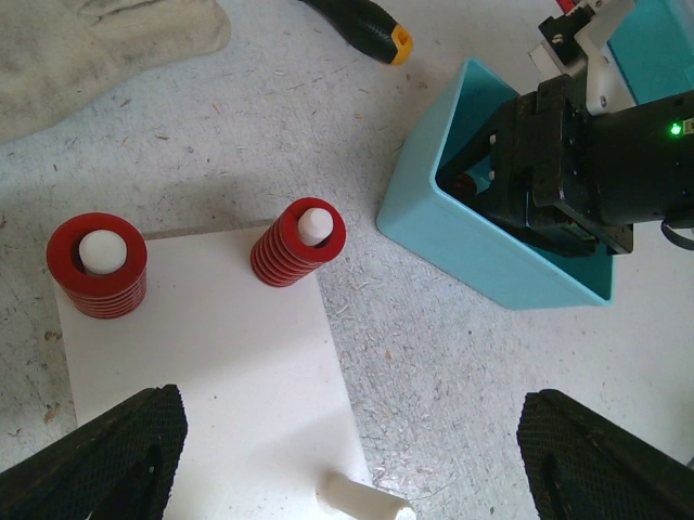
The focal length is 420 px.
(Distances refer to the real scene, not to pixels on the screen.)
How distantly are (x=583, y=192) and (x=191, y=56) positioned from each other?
0.225 metres

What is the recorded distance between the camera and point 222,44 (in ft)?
0.842

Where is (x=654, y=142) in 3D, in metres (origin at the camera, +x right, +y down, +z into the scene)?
(0.127, -0.052, 0.177)

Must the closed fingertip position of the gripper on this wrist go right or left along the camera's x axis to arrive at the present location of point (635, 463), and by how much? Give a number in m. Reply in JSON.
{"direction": "right", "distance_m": 0.040}

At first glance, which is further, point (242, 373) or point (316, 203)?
point (242, 373)

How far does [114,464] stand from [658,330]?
18.51 inches

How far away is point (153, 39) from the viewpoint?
0.220m

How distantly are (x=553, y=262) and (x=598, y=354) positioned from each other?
0.373ft

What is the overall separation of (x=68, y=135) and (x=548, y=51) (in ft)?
0.791

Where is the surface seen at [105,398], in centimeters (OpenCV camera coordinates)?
(-10.5, 5.6, 17.6)

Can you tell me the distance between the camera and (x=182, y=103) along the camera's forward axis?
243 mm

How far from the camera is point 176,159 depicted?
231mm

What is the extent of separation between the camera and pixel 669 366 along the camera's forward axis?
393mm

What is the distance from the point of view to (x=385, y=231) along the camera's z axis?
0.898ft

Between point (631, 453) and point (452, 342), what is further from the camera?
point (452, 342)

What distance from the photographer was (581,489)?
72 mm

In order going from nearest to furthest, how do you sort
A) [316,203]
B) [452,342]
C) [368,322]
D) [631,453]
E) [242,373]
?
[631,453] → [316,203] → [242,373] → [368,322] → [452,342]

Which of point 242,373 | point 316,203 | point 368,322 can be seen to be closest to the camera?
point 316,203

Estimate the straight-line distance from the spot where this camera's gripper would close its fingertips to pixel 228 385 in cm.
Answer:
12.3

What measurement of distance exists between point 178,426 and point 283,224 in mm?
100

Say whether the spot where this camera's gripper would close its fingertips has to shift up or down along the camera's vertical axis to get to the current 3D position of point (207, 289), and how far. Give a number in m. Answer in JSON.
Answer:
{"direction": "up", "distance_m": 0.022}

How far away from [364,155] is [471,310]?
0.132 metres

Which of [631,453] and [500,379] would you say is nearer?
[631,453]

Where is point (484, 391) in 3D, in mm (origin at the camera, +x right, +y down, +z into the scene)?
(88, 85, 285)

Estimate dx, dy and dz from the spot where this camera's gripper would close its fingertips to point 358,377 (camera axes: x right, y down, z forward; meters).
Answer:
(0.002, 0.032, 0.151)

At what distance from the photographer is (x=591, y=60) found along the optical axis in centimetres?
19.5

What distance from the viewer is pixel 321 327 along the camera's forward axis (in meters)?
0.229
